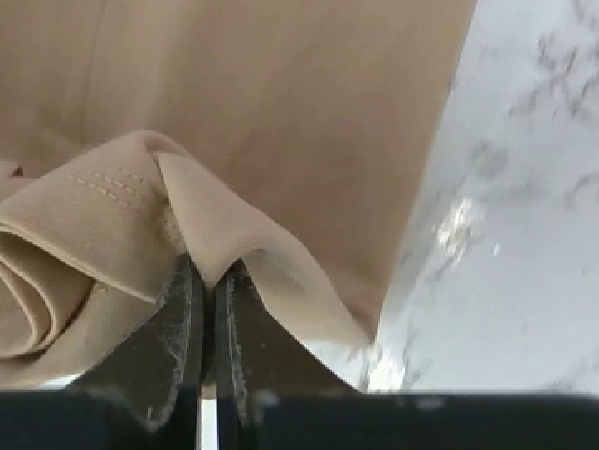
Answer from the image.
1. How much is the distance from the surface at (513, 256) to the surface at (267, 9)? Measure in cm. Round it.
Around 13 cm.
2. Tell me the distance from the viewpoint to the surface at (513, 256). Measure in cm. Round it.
The surface at (513, 256) sits about 25 cm away.
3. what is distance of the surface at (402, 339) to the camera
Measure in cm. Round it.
26 cm.
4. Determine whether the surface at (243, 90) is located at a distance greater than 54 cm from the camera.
No.
